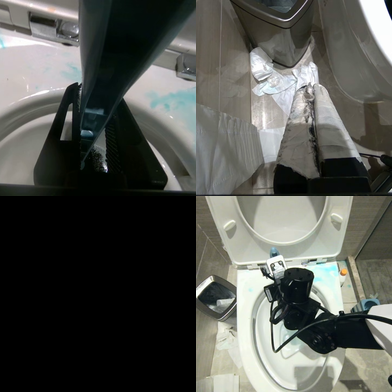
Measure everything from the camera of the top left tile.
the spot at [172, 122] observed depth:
199 mm
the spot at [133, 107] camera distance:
202 mm
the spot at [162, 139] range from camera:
218 mm
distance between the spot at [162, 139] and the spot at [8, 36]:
219 mm
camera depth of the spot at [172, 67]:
216 mm
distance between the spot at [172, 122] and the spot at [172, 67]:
63 mm
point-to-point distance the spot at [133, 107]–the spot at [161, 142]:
60 mm
